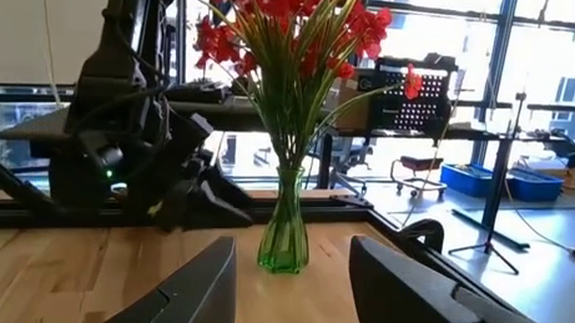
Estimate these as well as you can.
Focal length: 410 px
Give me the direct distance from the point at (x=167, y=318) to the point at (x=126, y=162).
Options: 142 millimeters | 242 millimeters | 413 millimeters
413 millimeters

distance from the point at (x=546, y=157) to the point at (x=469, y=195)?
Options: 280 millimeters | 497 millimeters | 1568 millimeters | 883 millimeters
883 millimeters

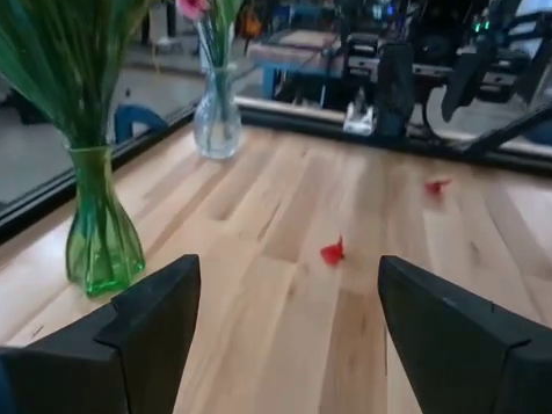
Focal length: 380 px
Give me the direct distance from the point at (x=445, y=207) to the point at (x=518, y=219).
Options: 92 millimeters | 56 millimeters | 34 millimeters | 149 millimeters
92 millimeters

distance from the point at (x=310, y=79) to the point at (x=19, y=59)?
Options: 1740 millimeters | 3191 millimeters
1740 millimeters

